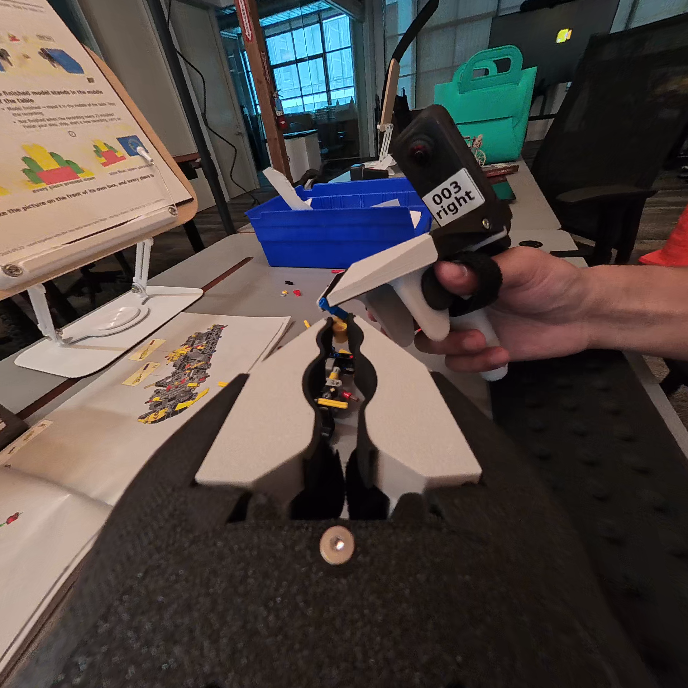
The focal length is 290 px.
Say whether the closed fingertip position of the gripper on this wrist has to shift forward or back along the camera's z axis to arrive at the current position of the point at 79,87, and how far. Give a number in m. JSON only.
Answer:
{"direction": "forward", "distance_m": 0.199}

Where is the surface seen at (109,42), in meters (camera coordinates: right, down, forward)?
(-2.569, -3.307, 3.162)

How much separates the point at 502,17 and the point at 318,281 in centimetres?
668.9

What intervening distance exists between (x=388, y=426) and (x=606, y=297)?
0.735 feet

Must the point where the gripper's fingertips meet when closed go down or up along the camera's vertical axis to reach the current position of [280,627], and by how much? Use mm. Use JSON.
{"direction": "down", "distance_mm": 55}

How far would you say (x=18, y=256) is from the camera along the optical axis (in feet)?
0.92

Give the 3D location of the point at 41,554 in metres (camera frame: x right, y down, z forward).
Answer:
(-0.190, 0.133, 0.182)

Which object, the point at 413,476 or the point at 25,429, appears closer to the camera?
the point at 413,476

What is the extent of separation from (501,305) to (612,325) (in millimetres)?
94

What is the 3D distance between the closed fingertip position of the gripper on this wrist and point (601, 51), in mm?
1451

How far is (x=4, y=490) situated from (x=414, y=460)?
1.049 feet

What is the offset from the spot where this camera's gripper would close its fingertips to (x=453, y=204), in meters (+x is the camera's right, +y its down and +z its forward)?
(0.087, -0.096, 0.076)

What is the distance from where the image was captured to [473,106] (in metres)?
1.00

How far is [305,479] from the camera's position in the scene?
7.2cm

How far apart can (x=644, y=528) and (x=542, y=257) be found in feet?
0.51

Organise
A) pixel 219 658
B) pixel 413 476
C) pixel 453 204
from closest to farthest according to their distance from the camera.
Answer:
pixel 219 658 < pixel 413 476 < pixel 453 204

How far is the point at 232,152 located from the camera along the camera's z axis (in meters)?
4.91

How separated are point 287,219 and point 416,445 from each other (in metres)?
0.47

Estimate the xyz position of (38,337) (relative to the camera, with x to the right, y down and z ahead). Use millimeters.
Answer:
(-1600, -37, 1512)

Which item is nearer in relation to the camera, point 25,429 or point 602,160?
point 25,429

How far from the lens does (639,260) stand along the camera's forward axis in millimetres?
1726

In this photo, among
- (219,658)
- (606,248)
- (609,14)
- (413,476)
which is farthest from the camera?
(609,14)

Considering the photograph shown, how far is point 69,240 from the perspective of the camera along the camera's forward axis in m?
0.31

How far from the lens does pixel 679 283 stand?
207mm

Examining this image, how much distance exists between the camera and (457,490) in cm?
6.2

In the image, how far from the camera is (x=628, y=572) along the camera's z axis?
0.446ft

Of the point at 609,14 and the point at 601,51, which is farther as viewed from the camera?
the point at 609,14
